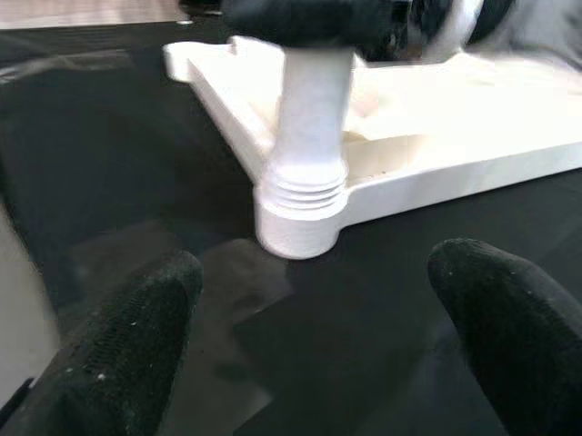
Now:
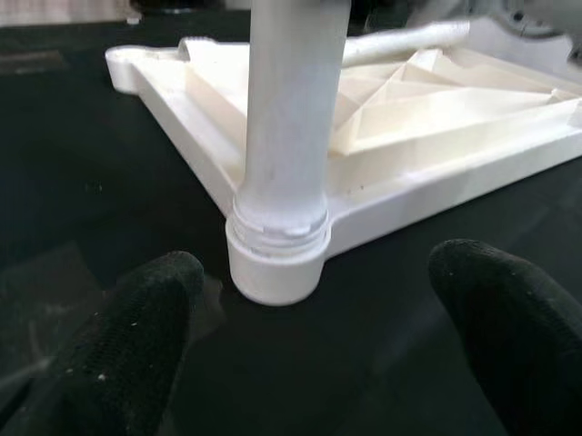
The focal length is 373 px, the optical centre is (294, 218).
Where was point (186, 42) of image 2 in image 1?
[235, 39]
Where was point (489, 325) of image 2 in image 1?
on the gripper
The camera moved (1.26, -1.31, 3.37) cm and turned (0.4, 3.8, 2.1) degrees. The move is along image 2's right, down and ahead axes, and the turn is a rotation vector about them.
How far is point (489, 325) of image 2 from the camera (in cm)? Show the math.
In image 1: it moves with the camera, so can't triangulate
Depth ~ 7.7 cm
